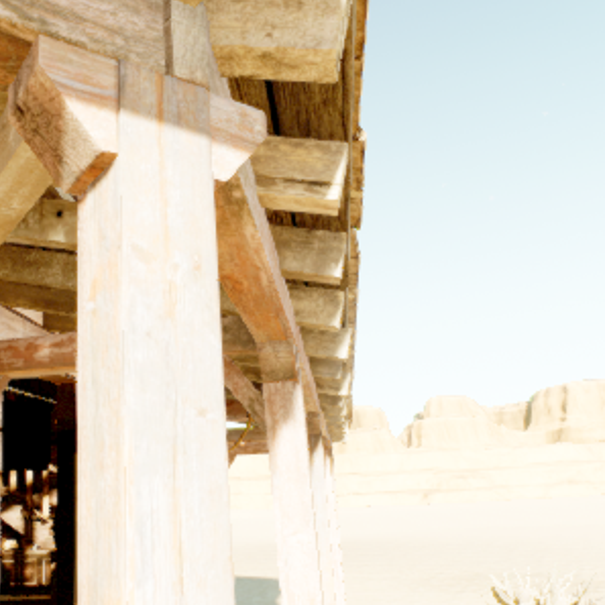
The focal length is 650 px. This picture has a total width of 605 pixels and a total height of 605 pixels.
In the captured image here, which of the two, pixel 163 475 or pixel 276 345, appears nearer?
pixel 163 475

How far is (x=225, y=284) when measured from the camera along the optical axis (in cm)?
216

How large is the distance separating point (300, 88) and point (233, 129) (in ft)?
1.74

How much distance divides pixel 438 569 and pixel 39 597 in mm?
14966

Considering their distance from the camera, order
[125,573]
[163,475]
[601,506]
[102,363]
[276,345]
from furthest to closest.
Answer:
[601,506]
[276,345]
[102,363]
[163,475]
[125,573]

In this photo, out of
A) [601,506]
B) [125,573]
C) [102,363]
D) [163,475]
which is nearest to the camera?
[125,573]

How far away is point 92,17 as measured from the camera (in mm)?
1037

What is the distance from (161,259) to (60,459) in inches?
184

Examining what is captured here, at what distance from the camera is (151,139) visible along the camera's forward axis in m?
1.05

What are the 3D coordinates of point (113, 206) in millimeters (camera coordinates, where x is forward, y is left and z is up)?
(997, 303, 148)

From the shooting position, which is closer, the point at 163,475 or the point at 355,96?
the point at 163,475

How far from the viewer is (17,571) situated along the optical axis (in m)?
8.27

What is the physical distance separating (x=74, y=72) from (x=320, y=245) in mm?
1556

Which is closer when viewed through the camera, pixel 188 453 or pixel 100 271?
pixel 188 453

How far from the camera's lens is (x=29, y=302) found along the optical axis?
4017 mm

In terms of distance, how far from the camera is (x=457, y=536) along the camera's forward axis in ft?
111

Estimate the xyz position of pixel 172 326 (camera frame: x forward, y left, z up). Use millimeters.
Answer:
(974, 205, -40)

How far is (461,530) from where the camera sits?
38.4m

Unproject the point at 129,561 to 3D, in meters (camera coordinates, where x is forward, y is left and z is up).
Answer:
(0.82, 0.23, -0.35)

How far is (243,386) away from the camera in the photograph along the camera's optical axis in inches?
121

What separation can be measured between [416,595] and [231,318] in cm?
1413

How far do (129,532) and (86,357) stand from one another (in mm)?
304

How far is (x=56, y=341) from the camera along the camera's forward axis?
3157mm
